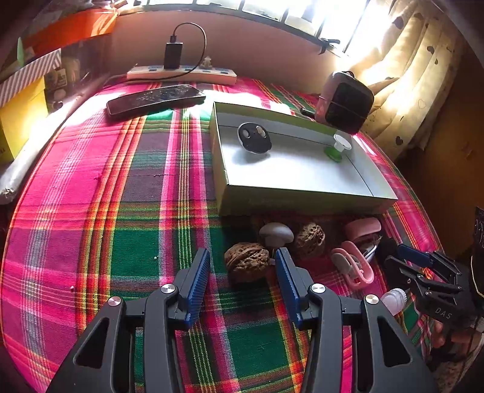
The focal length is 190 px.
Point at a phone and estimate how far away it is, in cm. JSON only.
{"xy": [180, 96], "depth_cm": 25.0}
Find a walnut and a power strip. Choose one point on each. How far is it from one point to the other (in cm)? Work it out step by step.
Walnut: pixel (246, 259), depth ≈ 11.1 cm
Power strip: pixel (215, 75), depth ≈ 34.1 cm
Gap across the image ≈ 32.9 cm
Depth gap = 34.1 − 11.1 = 23.0 cm
Straight-line distance = √(gap across the image² + depth gap²) = √(32.9² + 23.0²) = 40.1 cm
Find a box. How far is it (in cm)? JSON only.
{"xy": [295, 176], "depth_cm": 20.6}
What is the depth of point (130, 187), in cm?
14.4
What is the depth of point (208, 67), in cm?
34.8
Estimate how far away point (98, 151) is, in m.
0.16
